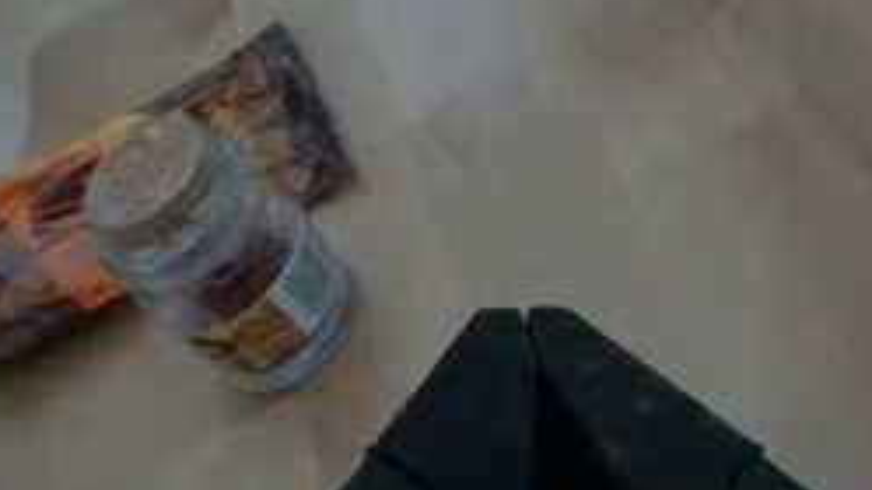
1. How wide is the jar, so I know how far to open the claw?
3.6 centimetres
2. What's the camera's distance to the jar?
24.1 centimetres
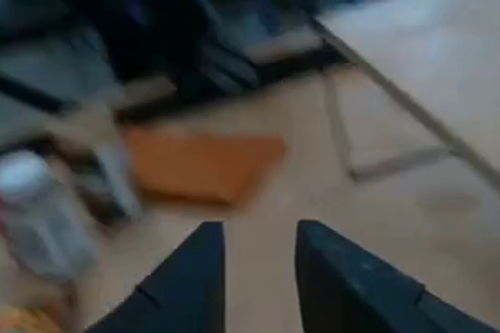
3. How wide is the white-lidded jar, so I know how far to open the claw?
6.7 centimetres
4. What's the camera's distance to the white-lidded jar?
43.4 centimetres
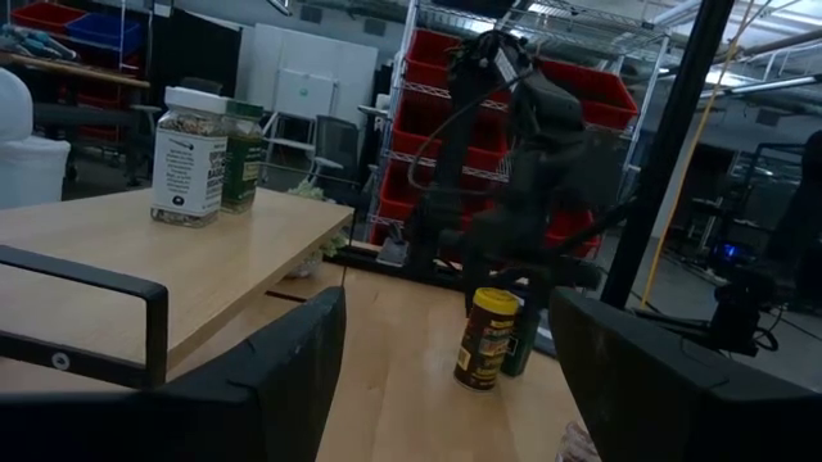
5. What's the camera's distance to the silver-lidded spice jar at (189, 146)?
31.9 centimetres
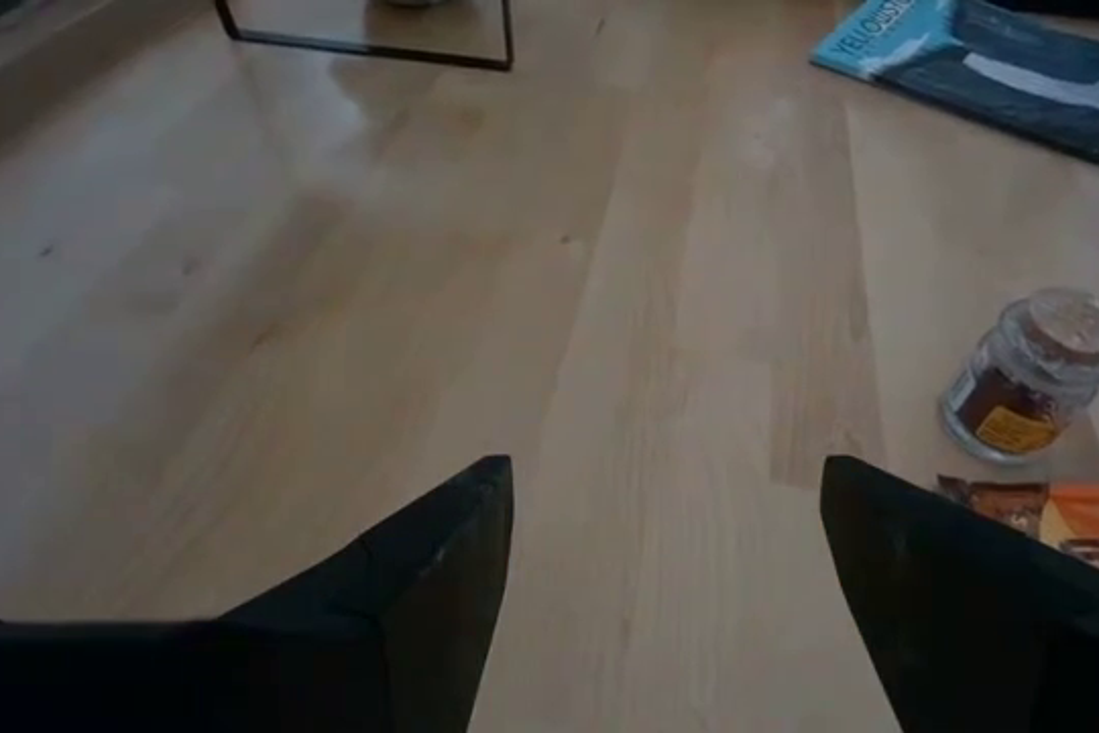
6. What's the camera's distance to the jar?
21.1 centimetres
